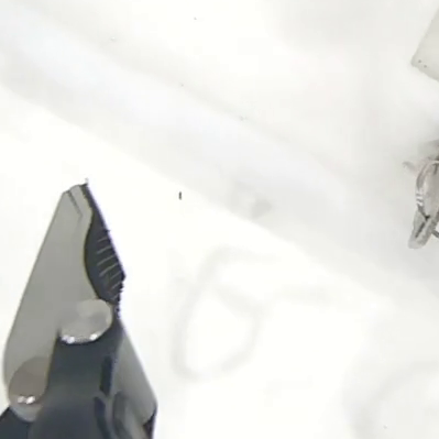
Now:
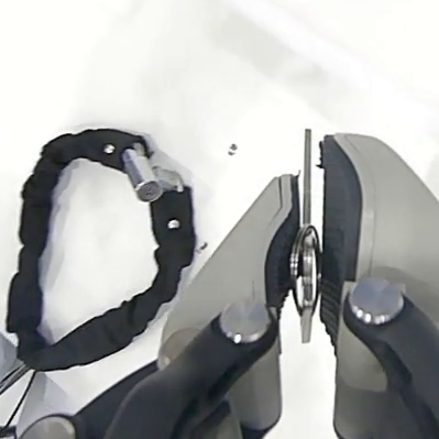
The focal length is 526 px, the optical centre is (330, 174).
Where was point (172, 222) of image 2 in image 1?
out of view
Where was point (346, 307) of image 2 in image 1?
moved
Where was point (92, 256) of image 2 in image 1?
out of view
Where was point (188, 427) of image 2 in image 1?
on the gripper
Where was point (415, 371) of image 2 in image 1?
on the gripper
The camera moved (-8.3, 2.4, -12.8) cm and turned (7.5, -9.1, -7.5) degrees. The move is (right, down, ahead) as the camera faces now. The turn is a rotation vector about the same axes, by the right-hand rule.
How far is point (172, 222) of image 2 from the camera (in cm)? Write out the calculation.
Same point in image 1: out of view, so can't triangulate
Depth: about 40.1 cm
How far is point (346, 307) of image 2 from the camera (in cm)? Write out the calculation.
Same point in image 1: it moved, so can't triangulate
Depth: about 8.8 cm
